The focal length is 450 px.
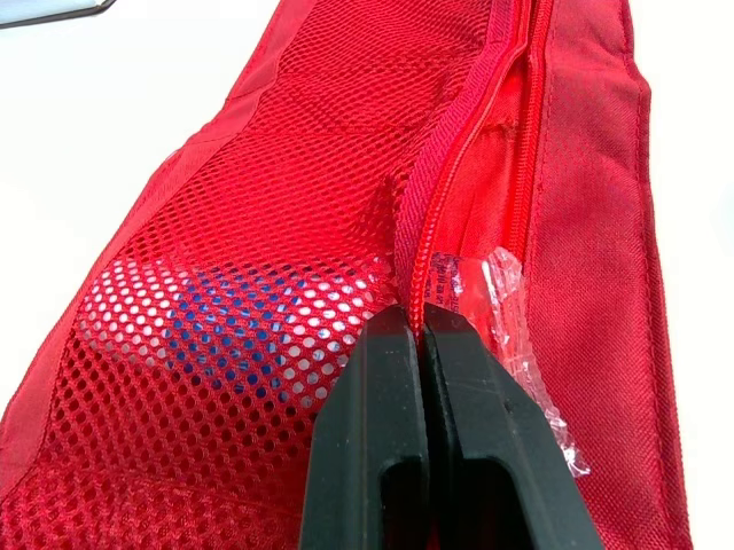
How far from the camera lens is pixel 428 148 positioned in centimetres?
11.8

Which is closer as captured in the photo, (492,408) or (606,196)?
(492,408)

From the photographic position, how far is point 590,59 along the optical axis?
0.525 ft

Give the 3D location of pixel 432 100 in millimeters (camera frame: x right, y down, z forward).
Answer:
(20, -54, 138)

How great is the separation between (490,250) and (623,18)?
131 mm

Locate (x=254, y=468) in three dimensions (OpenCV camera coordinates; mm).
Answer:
(-23, 39, 92)

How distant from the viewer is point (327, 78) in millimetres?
164

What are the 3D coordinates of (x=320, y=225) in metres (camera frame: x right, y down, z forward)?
(-0.013, -0.013, 0.121)

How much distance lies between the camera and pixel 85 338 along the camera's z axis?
0.11 metres

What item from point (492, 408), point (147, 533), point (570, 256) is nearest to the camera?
point (492, 408)

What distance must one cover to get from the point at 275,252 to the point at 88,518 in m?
0.07

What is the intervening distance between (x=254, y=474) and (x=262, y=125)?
11.5 cm

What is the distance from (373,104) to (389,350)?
0.10m

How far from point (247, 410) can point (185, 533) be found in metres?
0.03

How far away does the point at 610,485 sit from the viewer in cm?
9.2

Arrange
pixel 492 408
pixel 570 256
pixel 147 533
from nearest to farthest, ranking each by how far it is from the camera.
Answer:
pixel 492 408, pixel 147 533, pixel 570 256

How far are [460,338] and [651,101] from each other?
12.8 centimetres

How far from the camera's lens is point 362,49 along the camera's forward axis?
167mm

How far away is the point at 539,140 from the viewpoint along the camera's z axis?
140 millimetres

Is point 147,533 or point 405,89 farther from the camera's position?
point 405,89

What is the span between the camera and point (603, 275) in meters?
0.12

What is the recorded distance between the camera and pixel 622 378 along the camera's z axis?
0.10 meters
